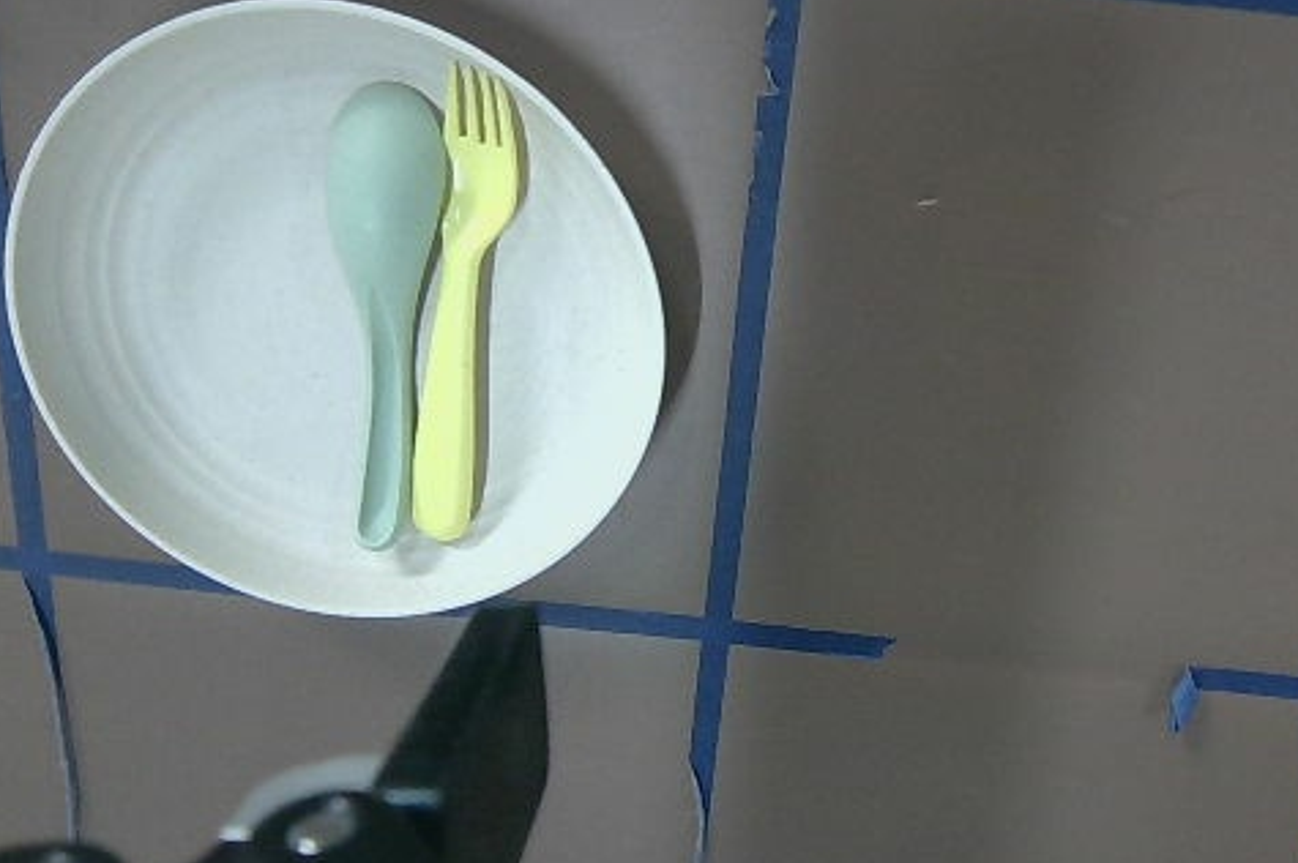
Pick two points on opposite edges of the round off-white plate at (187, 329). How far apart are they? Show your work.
True size: about 19.8 cm
Edges: (96, 68), (573, 545)
Apparent size = sqrt((573 - 96)^2 + (545 - 68)^2) = 675 px
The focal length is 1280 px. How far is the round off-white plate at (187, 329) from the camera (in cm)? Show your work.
Distance from the camera = focal length * true size / apparent size = 1280 * 19.8 / 675 = 37.5 cm
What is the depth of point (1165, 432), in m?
0.426
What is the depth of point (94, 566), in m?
0.447
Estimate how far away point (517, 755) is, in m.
0.132
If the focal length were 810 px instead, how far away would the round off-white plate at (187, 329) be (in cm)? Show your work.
Distance from the camera = focal length * true size / apparent size = 810 * 19.8 / 675 = 23.8 cm
